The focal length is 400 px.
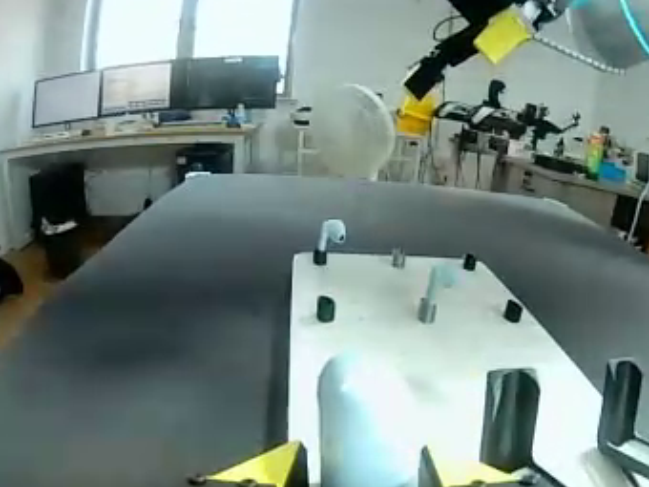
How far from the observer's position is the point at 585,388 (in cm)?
16.7

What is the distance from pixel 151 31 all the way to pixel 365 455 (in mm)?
3145

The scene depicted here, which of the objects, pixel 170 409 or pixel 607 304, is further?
pixel 607 304

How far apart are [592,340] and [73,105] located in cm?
277.8

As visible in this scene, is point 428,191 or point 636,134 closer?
point 428,191

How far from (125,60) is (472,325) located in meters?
3.113

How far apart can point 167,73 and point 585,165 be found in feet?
7.626

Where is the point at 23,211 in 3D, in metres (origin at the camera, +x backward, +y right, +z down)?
(-2.264, -2.137, -0.304)

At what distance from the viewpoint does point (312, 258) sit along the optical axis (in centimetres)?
31.1

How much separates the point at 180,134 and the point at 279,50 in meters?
1.116

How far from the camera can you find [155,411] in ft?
0.517

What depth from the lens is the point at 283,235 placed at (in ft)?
1.258

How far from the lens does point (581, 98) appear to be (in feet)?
8.204

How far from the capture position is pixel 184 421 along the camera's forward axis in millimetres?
154

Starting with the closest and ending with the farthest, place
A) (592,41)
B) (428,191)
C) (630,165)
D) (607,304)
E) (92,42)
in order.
1. (607,304)
2. (592,41)
3. (428,191)
4. (630,165)
5. (92,42)

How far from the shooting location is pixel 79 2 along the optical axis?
7.119 feet

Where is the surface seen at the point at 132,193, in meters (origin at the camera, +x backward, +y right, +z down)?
(-2.593, -1.349, -0.377)

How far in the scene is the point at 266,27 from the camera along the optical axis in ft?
8.297

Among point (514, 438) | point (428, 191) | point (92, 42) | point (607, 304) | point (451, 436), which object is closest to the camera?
point (514, 438)

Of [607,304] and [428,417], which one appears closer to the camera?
[428,417]

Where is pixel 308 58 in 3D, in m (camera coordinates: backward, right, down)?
(-2.567, -0.133, -1.281)

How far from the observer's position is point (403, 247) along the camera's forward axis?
37.0 cm

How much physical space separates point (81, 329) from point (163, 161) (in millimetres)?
2571
